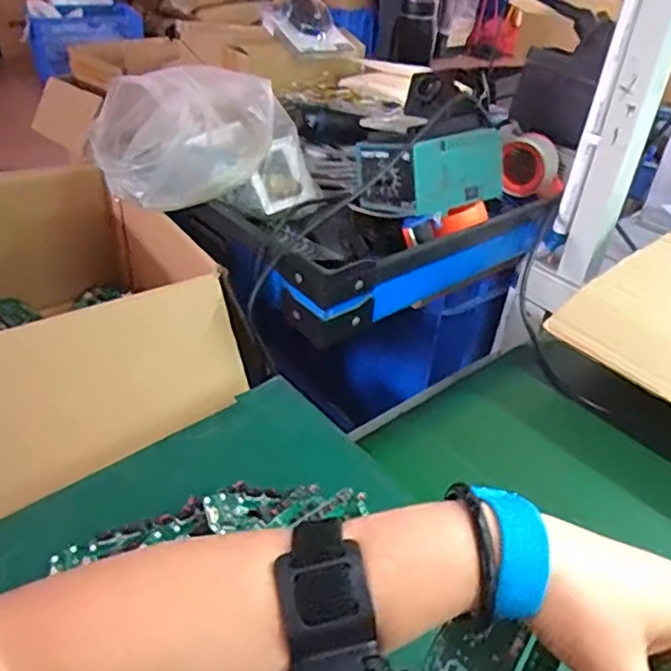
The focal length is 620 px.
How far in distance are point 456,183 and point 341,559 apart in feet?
1.912

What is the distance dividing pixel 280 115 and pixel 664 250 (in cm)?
49.1

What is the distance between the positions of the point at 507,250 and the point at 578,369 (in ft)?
0.684

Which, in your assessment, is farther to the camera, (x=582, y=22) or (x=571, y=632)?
(x=582, y=22)

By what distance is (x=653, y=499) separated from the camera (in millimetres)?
565

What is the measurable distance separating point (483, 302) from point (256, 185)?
36.5 cm

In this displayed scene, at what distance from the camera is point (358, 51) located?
3.435ft

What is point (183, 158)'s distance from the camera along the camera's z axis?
0.752 m

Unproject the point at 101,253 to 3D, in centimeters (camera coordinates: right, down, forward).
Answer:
(-39.9, -13.9, 105.1)

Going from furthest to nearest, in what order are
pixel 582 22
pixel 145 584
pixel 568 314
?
pixel 582 22 > pixel 568 314 > pixel 145 584

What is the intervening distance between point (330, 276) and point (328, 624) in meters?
0.398

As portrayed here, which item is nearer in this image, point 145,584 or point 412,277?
point 145,584

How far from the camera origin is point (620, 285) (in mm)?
647

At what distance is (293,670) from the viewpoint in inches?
9.72

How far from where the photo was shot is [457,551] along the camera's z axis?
0.834ft

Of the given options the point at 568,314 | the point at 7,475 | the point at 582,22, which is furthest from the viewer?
the point at 582,22

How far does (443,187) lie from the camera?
74.0 centimetres

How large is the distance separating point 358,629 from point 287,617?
1.15 inches

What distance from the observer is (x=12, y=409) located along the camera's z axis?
0.558 meters

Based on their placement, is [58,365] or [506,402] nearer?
[58,365]

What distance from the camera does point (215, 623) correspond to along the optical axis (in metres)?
0.242

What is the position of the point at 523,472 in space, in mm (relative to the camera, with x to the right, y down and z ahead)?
(181, 132, 593)

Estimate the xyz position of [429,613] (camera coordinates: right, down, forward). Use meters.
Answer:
(0.039, 0.116, 0.256)
